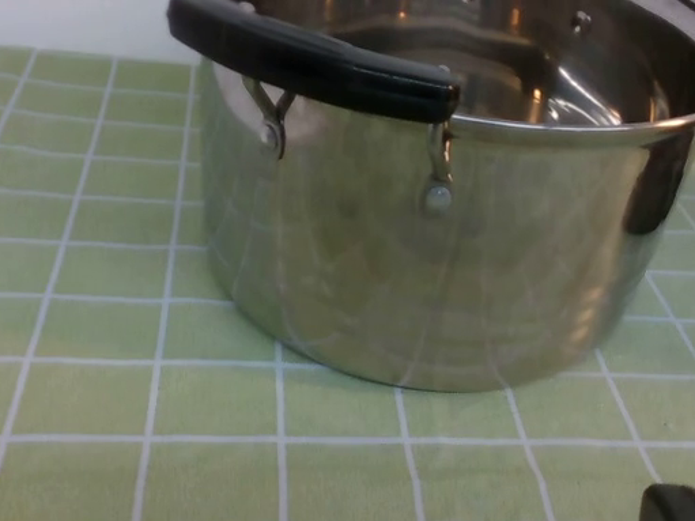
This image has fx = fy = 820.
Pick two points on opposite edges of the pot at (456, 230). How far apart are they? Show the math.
Real size ≈ 18.8 cm
Edge pixels: (203, 195), (676, 195)
Size in the image = 676 - 203 = 473 px
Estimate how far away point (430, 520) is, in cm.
29.8
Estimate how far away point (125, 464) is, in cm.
29.8
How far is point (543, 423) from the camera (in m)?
0.343
